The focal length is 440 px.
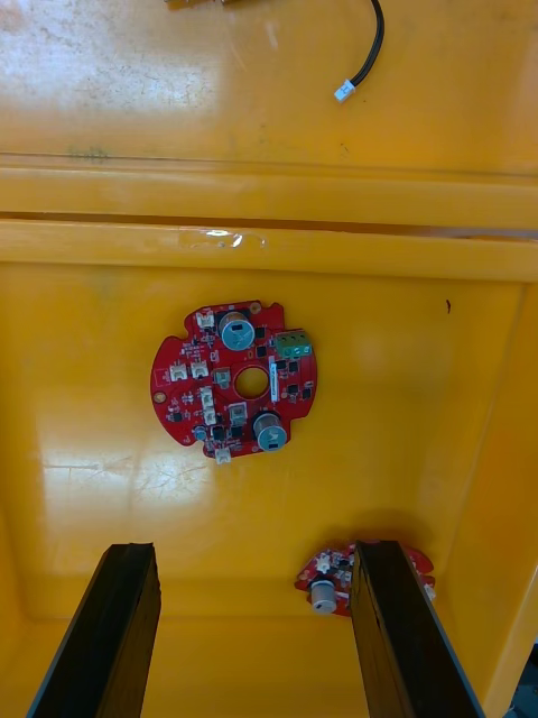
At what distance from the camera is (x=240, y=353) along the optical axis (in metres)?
0.234

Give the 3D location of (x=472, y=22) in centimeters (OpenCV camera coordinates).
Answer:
(9.4, -14.2, 19.0)

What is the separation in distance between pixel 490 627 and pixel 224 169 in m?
0.301

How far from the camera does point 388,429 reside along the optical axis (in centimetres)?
26.6

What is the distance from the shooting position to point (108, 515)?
0.283 metres

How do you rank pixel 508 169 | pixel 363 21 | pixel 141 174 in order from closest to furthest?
pixel 141 174 < pixel 363 21 < pixel 508 169

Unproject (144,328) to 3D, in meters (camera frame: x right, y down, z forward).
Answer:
(-0.061, -0.011, 0.236)

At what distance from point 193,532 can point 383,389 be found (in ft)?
0.509

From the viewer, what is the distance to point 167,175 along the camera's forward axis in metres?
0.149

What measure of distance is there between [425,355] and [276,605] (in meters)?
0.213

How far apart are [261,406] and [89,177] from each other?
14.7 cm

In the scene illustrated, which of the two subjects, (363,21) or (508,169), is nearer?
(363,21)

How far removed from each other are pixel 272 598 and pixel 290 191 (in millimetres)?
286

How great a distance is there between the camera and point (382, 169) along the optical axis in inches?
8.31

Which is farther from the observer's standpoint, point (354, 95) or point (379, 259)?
point (354, 95)

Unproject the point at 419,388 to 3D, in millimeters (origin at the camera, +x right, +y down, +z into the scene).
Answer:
(94, 24, 257)

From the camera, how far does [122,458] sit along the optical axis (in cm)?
26.6

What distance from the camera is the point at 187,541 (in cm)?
29.3

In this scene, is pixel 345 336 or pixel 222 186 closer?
pixel 222 186

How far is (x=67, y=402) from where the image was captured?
0.251 metres

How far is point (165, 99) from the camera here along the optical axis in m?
0.197

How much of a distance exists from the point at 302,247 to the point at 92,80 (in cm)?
12.6

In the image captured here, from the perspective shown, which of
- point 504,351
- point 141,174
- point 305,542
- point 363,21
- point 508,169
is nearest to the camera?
point 141,174
